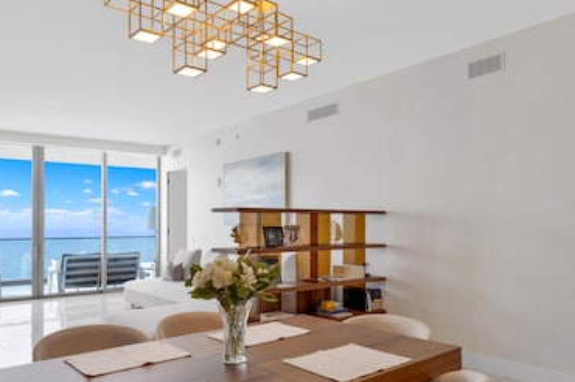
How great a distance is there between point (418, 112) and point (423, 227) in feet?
3.64

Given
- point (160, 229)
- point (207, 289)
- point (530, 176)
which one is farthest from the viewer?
point (160, 229)

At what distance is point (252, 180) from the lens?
6765 millimetres

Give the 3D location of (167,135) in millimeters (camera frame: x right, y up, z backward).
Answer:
(-2079, 929, -8069)

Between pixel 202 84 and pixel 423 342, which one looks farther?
pixel 202 84

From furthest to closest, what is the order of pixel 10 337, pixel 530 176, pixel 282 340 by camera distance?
pixel 10 337 → pixel 530 176 → pixel 282 340

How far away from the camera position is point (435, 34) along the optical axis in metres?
4.14

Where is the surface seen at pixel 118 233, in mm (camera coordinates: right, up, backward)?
(-3154, -805, -8592)

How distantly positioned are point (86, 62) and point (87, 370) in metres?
3.48

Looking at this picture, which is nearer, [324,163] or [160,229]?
[324,163]

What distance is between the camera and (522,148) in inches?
161

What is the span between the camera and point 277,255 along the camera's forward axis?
4085 millimetres

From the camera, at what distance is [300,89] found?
5612mm

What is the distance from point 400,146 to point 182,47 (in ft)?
7.75

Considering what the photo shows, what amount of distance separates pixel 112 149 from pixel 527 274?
22.1ft

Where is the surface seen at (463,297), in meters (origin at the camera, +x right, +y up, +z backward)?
(1.55, -0.96, -4.37)

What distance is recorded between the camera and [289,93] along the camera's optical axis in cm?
578

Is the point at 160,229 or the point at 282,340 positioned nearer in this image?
the point at 282,340

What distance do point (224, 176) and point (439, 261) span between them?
381 cm

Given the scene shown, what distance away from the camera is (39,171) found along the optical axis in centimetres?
759

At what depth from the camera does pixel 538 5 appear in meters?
3.70

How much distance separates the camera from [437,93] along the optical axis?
4.67 m

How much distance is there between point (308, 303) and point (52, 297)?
524cm
